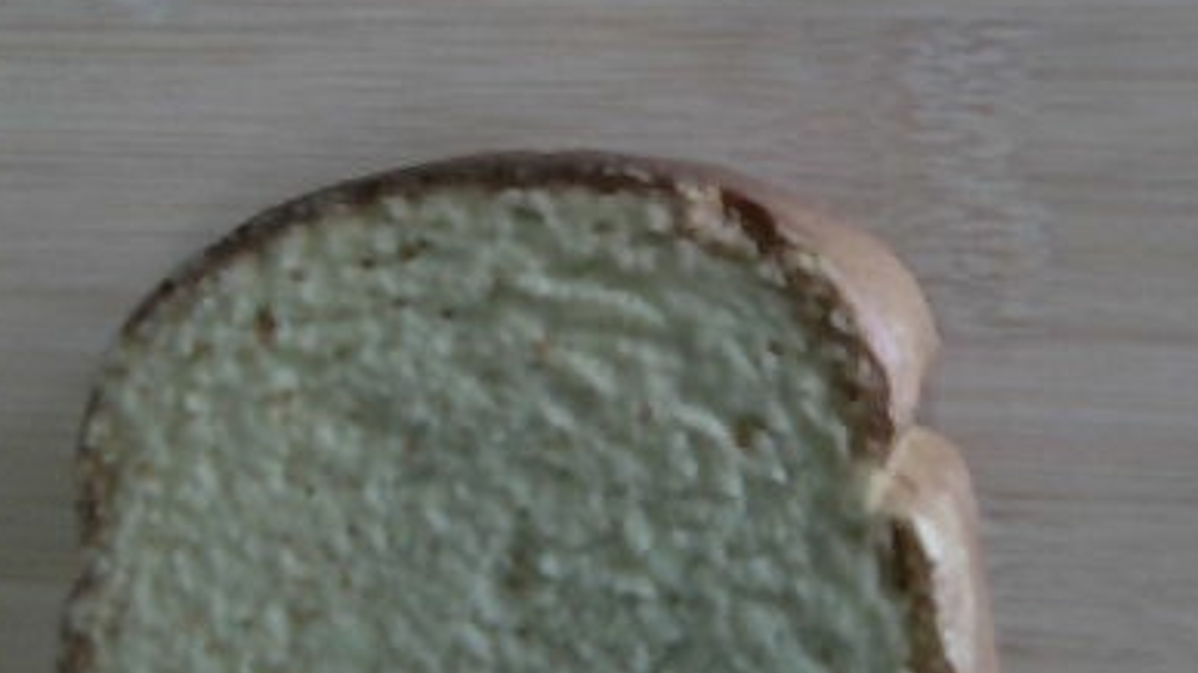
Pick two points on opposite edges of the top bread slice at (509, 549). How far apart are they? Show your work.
Actual span: about 9.7 cm
Edges: (84, 549), (977, 549)
Span in the image = 977 - 84 = 893 px
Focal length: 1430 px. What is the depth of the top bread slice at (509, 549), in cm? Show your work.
Depth = focal length * actual span / span in the image = 1430 * 9.7 / 893 = 15.5 cm
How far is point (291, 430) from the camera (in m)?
0.15
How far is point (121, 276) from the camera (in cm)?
18.9
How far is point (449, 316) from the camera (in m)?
0.15
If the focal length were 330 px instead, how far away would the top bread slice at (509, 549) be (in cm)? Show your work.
Depth = focal length * actual span / span in the image = 330 * 9.7 / 893 = 3.6 cm
